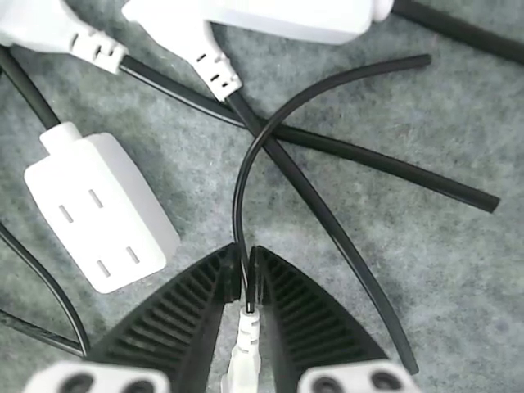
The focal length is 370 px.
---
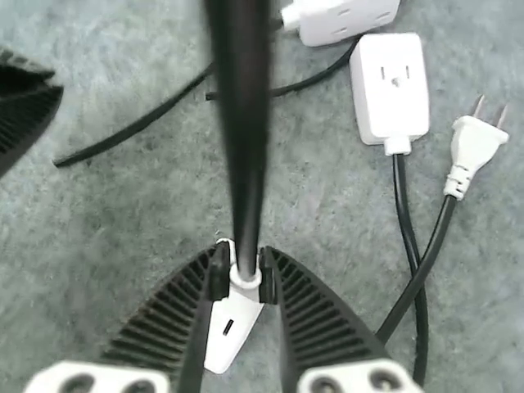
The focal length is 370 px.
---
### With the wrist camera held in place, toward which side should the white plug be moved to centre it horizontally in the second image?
left

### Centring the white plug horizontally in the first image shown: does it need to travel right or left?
right

